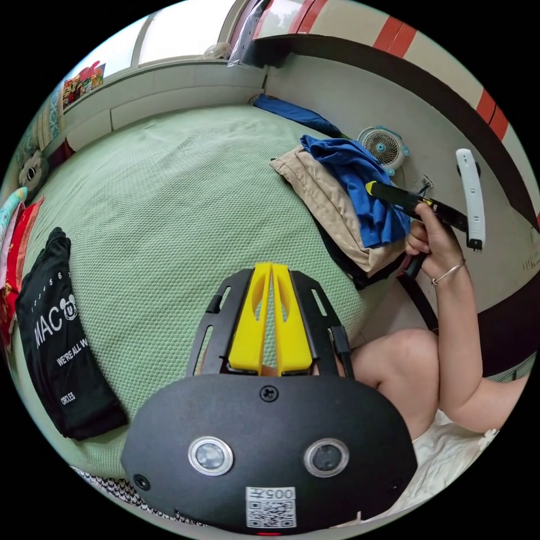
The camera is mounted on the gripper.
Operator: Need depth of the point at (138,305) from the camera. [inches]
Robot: About 9.7 inches.
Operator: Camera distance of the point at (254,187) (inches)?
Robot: About 16.8 inches.
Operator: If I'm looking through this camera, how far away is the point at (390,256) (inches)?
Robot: About 12.3 inches.
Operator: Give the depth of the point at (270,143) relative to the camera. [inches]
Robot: About 20.6 inches.
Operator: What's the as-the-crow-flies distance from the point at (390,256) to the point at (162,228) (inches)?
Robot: About 21.6 inches.
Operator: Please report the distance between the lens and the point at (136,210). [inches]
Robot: About 12.3 inches.
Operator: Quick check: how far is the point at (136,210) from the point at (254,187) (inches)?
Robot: About 13.5 inches.
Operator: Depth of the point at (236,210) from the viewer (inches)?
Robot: About 15.0 inches.
